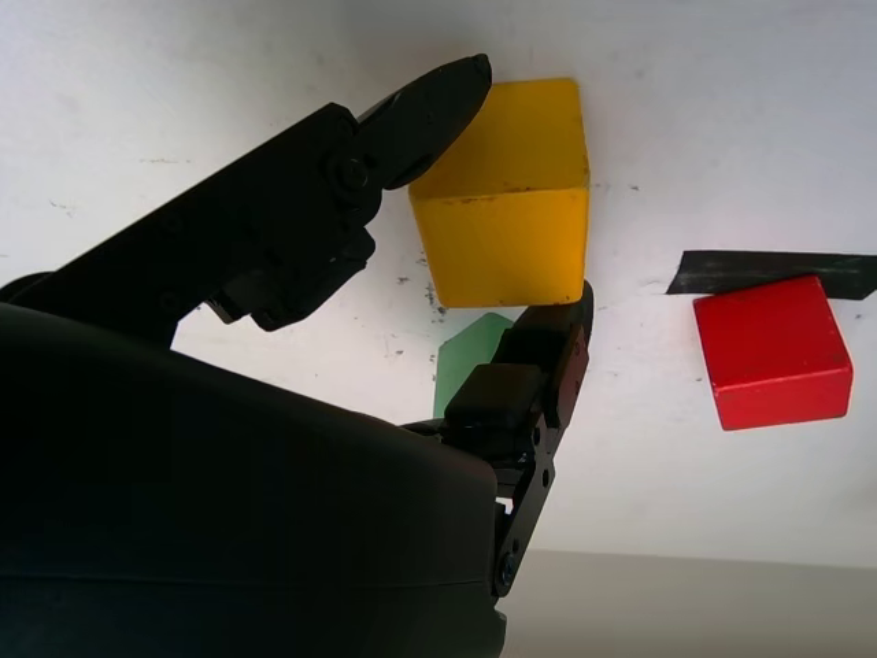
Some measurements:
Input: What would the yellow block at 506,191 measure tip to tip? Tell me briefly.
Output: Around 6.7 cm, longest side.
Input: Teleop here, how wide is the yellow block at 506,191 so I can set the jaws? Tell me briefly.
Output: My estimate is 4.5 cm.
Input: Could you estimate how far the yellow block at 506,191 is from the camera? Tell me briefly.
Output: Close to 13.7 cm.
